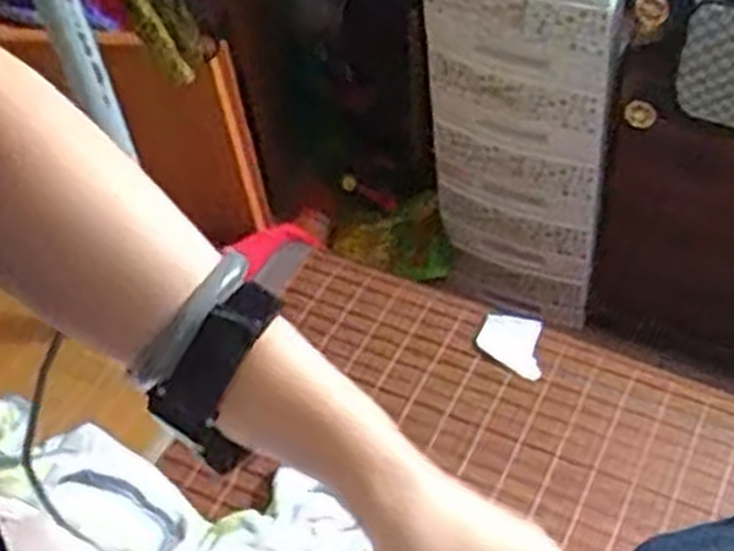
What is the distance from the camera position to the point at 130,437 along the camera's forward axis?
1534mm

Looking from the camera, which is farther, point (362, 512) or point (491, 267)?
point (491, 267)

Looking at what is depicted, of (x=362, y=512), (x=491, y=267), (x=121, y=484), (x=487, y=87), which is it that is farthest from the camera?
(x=491, y=267)

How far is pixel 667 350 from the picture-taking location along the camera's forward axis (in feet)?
6.28

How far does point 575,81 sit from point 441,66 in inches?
10.43

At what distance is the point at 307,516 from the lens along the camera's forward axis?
4.424ft

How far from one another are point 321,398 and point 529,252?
1.49 m

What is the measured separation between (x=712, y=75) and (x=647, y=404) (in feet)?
1.60

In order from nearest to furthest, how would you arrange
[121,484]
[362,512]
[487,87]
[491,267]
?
[362,512]
[121,484]
[487,87]
[491,267]

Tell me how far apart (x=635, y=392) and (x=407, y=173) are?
3.175 feet

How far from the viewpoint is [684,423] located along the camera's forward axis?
1.37 m

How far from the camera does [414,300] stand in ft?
5.19

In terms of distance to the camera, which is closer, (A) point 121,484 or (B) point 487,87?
(A) point 121,484

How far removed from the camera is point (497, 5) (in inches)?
60.46

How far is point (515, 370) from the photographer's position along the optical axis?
4.877 ft

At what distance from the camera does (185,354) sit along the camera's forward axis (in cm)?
41.8

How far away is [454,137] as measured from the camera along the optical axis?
178.7cm

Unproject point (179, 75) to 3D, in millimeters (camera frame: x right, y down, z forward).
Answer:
(-240, -262, 1324)

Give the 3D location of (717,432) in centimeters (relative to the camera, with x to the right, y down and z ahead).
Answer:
(50.8, 22.9, 134.7)

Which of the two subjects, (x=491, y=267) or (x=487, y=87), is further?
(x=491, y=267)

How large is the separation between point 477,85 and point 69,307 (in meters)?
1.32

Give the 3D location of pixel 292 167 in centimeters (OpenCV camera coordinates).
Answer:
(-15.8, -24.2, 222.1)

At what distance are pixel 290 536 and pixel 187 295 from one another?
98.9 cm
